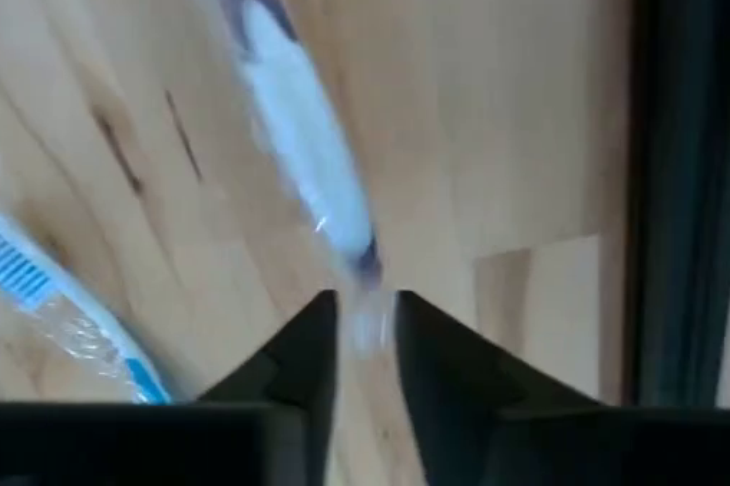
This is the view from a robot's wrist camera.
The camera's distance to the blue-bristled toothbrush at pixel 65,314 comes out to 16.4 cm.
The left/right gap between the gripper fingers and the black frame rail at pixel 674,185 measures 8.6 cm to the right.
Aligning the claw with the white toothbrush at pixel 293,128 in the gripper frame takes 1.9 cm to the left and 3.6 cm up.
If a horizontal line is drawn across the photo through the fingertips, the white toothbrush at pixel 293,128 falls above it.
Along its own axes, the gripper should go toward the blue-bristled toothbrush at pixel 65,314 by 10.1 cm to the left and 3.0 cm down.
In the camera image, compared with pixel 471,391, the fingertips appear higher.
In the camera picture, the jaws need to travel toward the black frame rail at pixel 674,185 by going up.
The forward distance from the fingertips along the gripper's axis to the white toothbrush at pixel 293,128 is 3.9 cm.
